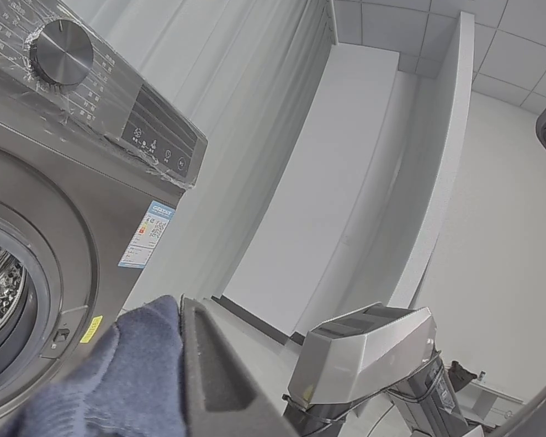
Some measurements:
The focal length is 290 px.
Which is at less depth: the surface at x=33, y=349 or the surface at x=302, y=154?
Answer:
Between the surface at x=302, y=154 and the surface at x=33, y=349, the nearer to the camera turns out to be the surface at x=33, y=349.
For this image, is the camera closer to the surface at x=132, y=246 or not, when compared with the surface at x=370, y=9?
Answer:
Yes
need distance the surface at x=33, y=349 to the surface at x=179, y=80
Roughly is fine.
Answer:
The 3D distance between the surface at x=33, y=349 and the surface at x=179, y=80 comes to 107 cm.
